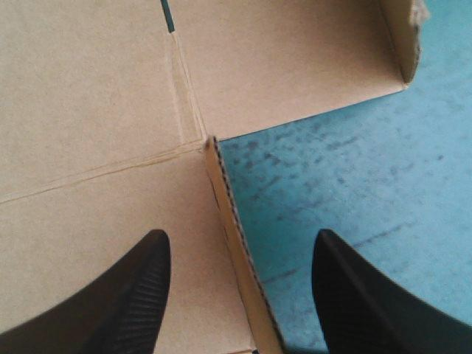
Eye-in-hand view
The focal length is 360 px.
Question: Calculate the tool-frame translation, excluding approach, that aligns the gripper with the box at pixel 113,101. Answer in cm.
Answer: left 6.4; up 3.5

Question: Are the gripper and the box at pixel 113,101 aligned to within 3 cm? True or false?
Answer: False

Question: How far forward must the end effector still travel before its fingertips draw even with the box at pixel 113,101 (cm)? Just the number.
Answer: 8.4

